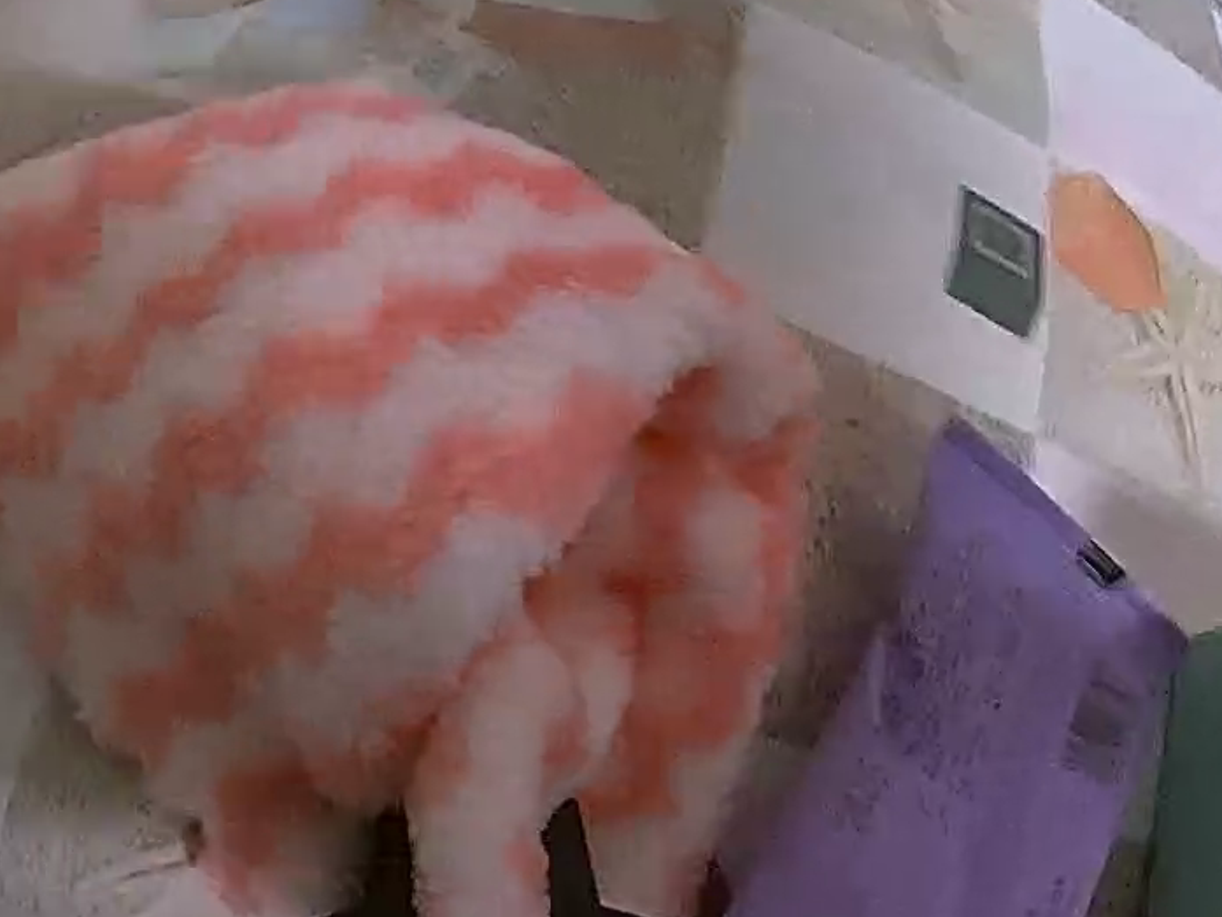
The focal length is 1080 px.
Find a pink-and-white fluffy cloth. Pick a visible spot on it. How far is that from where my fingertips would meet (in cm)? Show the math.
Where the fingertips would meet: pixel (459, 838), depth ≈ 13.1 cm
Pink-and-white fluffy cloth: pixel (374, 472), depth ≈ 9.3 cm
Ahead = object depth - fingertip depth = 9.3 - 13.1 = -3.8 cm
Right of the fingertips ≈ -0.7 cm
Down from the fingertips ≈ -4.2 cm
Straight-line distance = √(ahead² + right² + down²) = √((-3.8)² + (-0.7)² + (-4.2)²) = 5.7 cm
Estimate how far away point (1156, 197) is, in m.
0.181
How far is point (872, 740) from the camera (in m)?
0.133
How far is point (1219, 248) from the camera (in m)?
0.183
